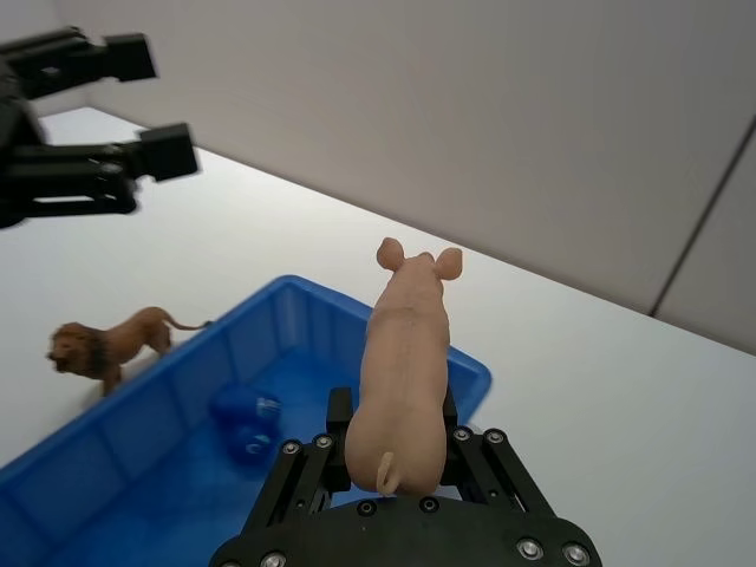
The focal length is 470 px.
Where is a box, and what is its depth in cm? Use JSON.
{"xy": [143, 414], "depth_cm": 28.5}
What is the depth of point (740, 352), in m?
0.423
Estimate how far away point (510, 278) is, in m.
0.498
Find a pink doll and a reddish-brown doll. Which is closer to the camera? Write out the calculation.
Pink doll: pixel (404, 356), depth ≈ 14.8 cm
Reddish-brown doll: pixel (108, 345), depth ≈ 32.6 cm
Depths: 14.8 < 32.6
Closer to the camera: pink doll
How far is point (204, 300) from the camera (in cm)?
45.6
